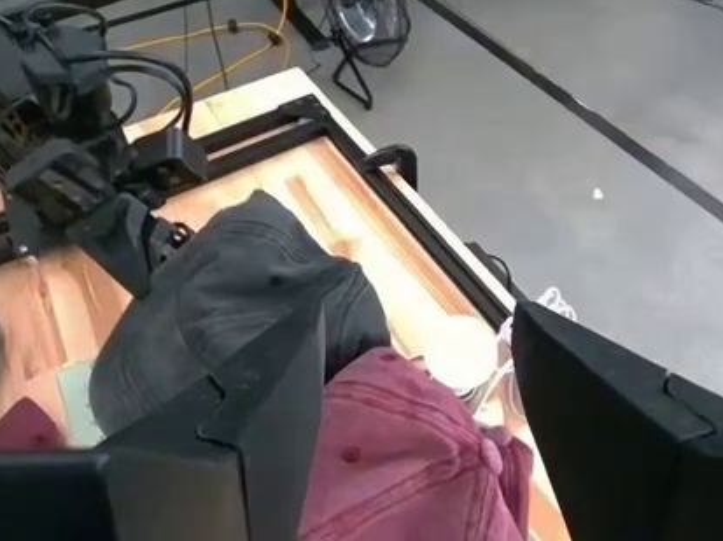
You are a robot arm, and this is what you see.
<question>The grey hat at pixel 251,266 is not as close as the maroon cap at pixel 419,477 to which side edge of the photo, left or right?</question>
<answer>right</answer>
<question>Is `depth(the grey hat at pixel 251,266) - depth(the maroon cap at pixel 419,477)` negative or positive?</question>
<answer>positive</answer>
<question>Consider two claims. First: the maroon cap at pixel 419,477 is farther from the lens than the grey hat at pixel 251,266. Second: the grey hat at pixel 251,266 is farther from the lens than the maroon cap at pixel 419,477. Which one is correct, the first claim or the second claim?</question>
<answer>the second claim</answer>
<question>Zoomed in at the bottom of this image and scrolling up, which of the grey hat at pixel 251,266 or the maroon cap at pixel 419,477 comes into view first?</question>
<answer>the maroon cap</answer>
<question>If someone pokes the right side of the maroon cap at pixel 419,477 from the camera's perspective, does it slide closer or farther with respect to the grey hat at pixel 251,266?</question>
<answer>closer</answer>
